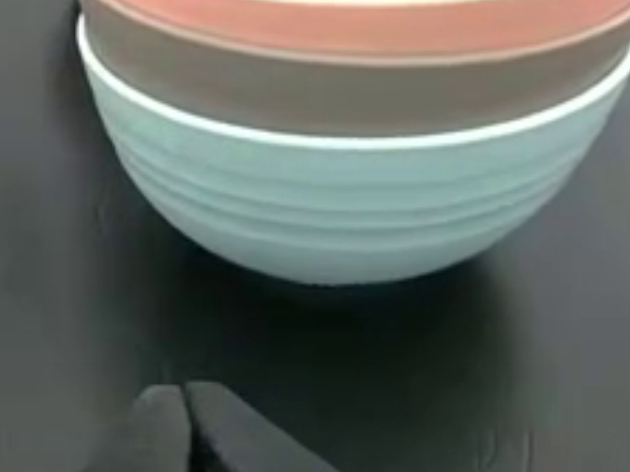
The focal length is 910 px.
[request] does the mint green bowl located at x=369, y=178 exceed 14 cm in distance from the camera
A: No
B: Yes
[reply] B: Yes
[request] Which object has the greater depth, the spot at x=412, y=122 or the spot at x=74, y=158?
A: the spot at x=412, y=122
B: the spot at x=74, y=158
[reply] B: the spot at x=74, y=158
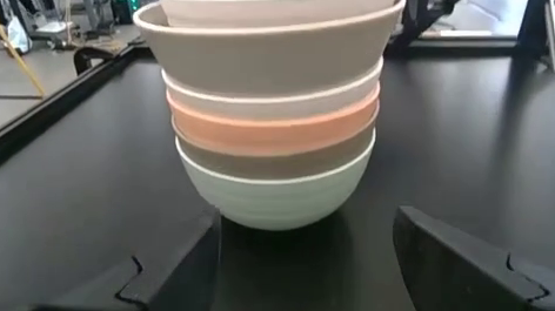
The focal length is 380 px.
[request] does the spot at x=19, y=187 exceed 70 cm in distance from the camera
A: No
B: Yes
[reply] A: No
[request] Which object has the greater depth, the olive-grey bowl located at x=272, y=160 or the spot at x=189, y=186?
A: the olive-grey bowl located at x=272, y=160
B: the spot at x=189, y=186
[reply] B: the spot at x=189, y=186
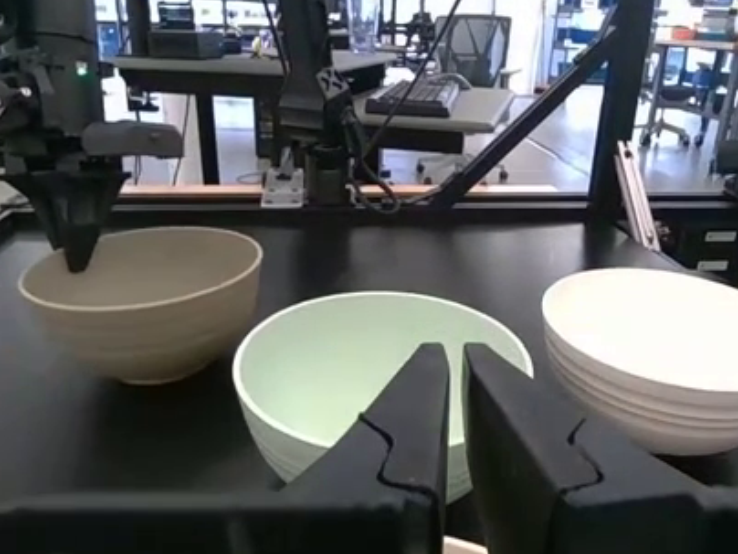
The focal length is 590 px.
[request] does the spot at x=253, y=6 exceed 200 cm in distance from the camera
A: Yes
B: No
[reply] B: No
[request] Which object has the greater depth, the spot at x=156, y=127 or the spot at x=178, y=269?
A: the spot at x=178, y=269
B: the spot at x=156, y=127
[reply] A: the spot at x=178, y=269
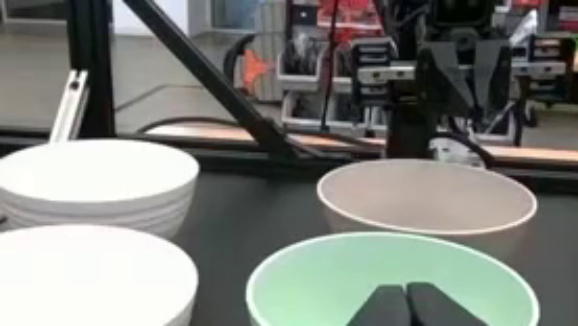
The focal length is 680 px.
[request] does the mint bowl located at x=318, y=293 exceed 89 cm in distance from the camera
A: No
B: Yes
[reply] A: No
[request] Which object has the greater depth, the spot at x=36, y=182 or the spot at x=94, y=245?
A: the spot at x=94, y=245
B: the spot at x=36, y=182
[reply] B: the spot at x=36, y=182
